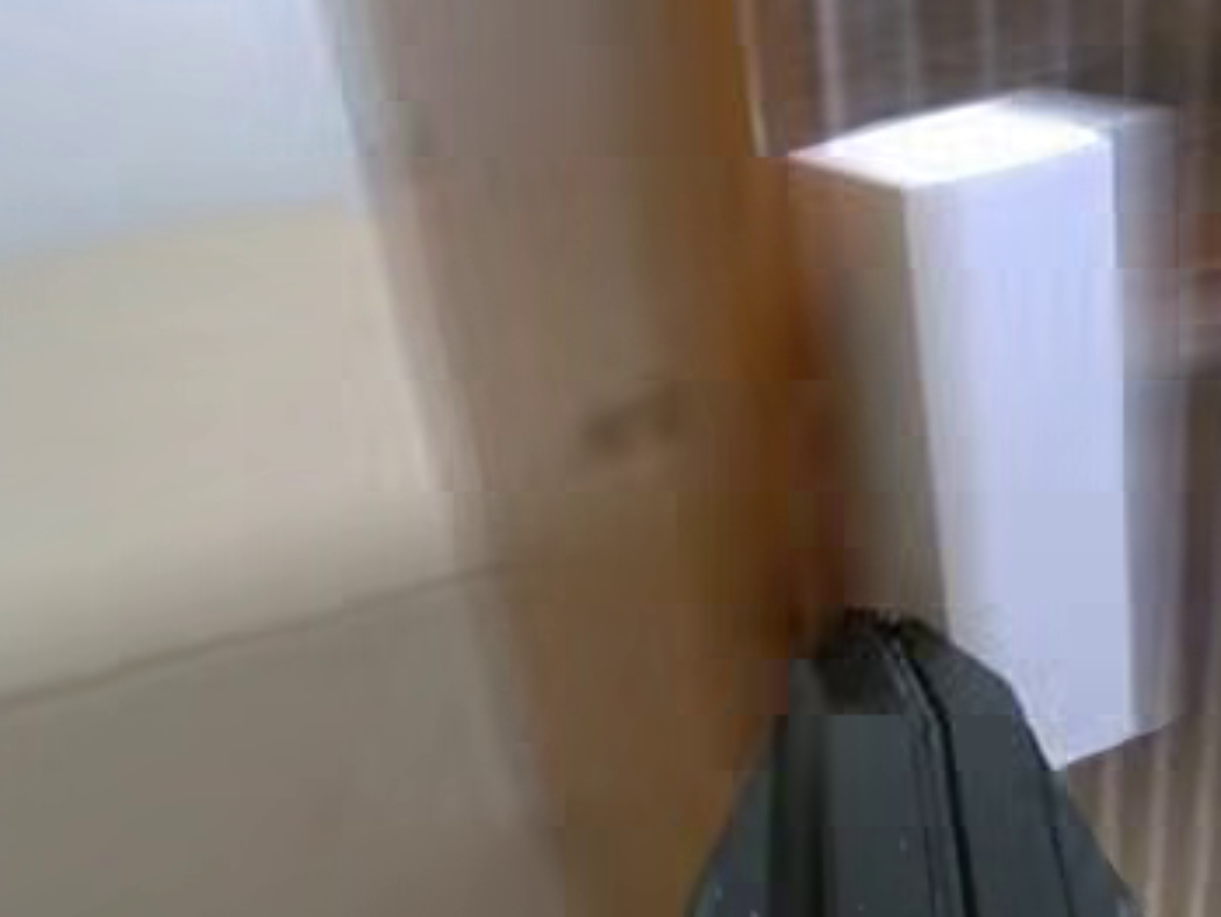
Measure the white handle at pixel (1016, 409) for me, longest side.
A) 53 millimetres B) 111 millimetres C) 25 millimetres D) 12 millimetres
A) 53 millimetres
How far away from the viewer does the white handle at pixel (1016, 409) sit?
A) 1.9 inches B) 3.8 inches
B) 3.8 inches
